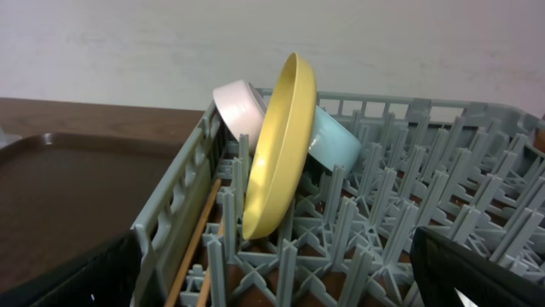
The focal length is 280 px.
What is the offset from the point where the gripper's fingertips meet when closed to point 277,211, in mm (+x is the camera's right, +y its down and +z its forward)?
(5, 9, 109)

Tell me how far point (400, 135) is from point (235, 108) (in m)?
0.24

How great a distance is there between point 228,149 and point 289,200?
0.28m

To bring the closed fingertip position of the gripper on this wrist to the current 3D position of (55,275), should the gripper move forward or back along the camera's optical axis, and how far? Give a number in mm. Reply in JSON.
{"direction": "back", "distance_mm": 33}

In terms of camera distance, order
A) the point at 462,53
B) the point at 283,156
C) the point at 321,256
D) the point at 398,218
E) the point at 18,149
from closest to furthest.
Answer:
1. the point at 283,156
2. the point at 398,218
3. the point at 321,256
4. the point at 18,149
5. the point at 462,53

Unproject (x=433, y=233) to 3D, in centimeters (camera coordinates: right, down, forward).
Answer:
(5.2, 2.6, 8.6)

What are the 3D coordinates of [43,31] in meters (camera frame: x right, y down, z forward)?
(-0.465, -0.246, 0.560)

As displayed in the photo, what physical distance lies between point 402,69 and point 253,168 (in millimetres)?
400

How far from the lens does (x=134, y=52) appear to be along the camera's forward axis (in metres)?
0.57

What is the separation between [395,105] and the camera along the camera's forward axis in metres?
0.53

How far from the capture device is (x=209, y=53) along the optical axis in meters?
0.56

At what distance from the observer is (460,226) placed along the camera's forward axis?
0.24m

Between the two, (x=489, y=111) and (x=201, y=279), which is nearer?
(x=201, y=279)

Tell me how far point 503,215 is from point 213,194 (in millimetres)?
368

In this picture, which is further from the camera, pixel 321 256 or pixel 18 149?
pixel 18 149

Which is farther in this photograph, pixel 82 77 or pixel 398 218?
pixel 82 77

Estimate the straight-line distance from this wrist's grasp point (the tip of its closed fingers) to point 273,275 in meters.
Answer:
0.19

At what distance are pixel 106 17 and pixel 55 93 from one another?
0.23 m

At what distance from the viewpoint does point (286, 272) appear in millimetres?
204

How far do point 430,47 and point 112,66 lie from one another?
2.134ft

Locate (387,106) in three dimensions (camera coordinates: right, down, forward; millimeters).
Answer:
(198, -77, 463)

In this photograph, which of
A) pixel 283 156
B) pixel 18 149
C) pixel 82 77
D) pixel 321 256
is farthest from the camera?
pixel 82 77

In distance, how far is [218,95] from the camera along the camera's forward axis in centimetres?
37.7

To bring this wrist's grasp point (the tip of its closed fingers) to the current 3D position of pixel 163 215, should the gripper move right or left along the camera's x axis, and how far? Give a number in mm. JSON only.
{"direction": "left", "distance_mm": 90}

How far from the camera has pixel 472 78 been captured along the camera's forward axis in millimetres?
556

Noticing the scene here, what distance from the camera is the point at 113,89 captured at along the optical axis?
61.1cm

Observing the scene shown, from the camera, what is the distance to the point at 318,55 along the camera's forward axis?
55.2 cm
